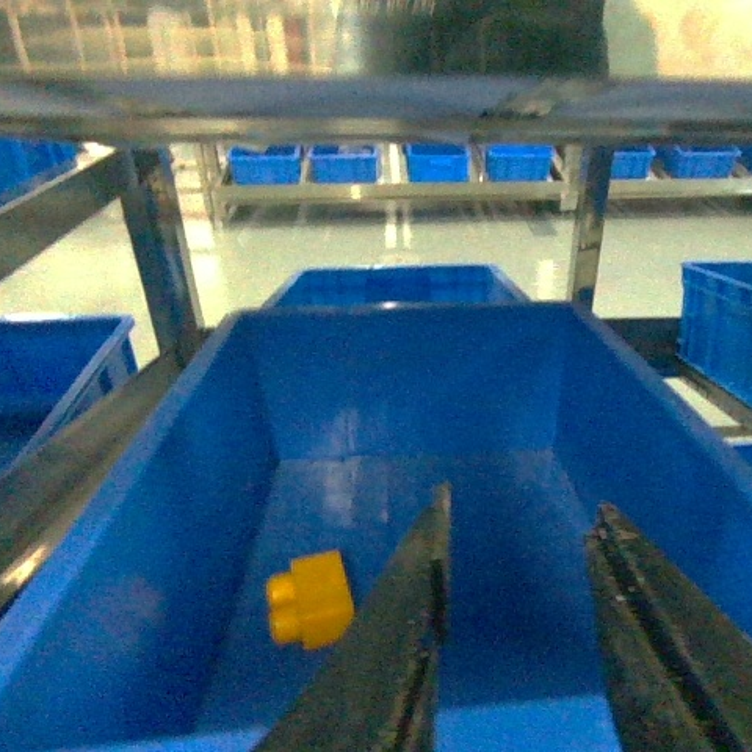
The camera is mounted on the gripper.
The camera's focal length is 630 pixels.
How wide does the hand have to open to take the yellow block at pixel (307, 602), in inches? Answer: About 2.3 in, judging by the image.
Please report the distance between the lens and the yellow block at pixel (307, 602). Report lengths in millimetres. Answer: About 443 mm.
